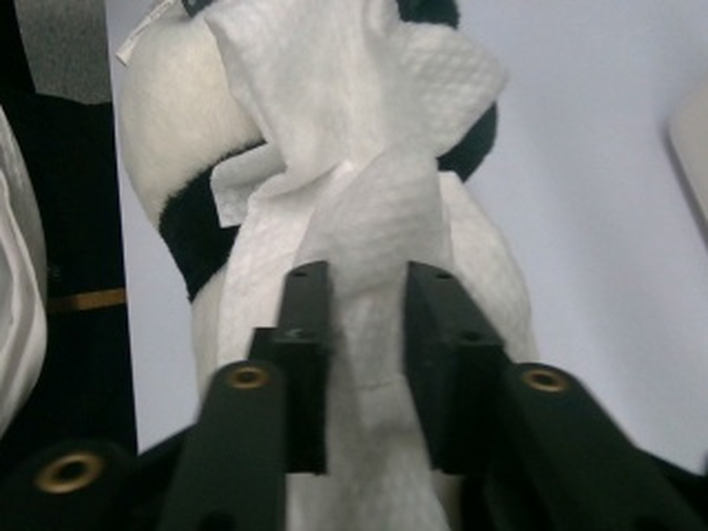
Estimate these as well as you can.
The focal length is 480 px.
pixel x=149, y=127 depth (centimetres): 14.6
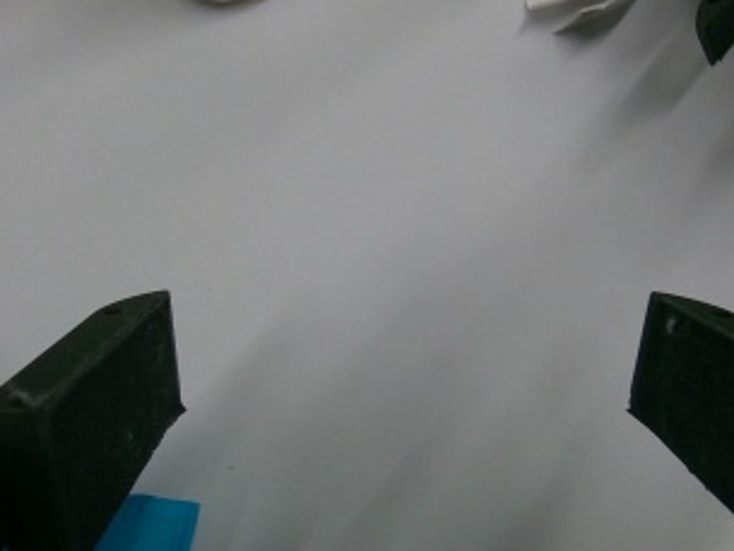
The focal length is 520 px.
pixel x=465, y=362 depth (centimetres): 15.7
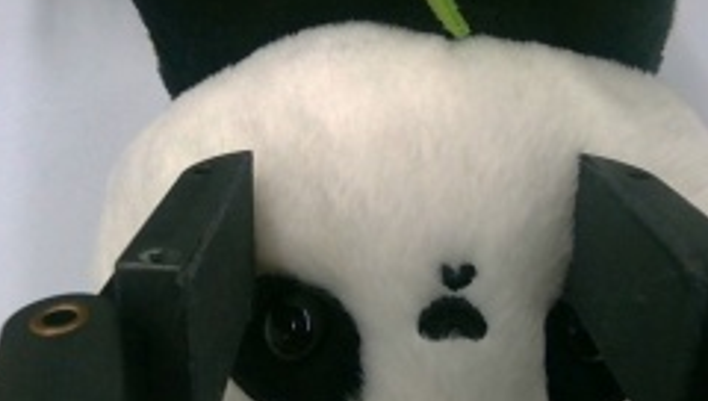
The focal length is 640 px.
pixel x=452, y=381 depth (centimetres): 11.5
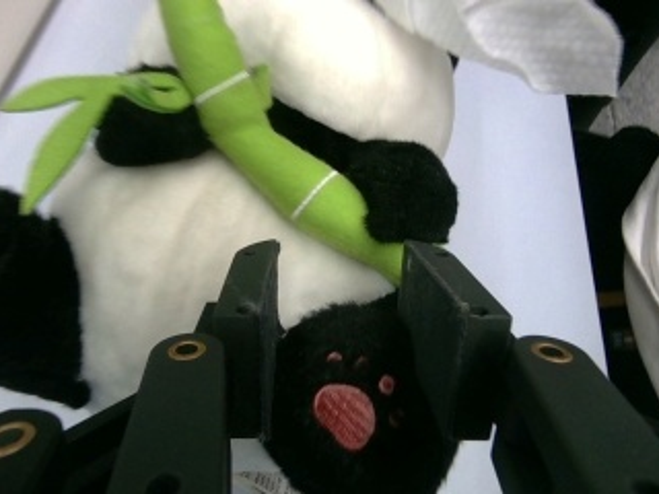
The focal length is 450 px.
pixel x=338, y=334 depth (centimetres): 9.7
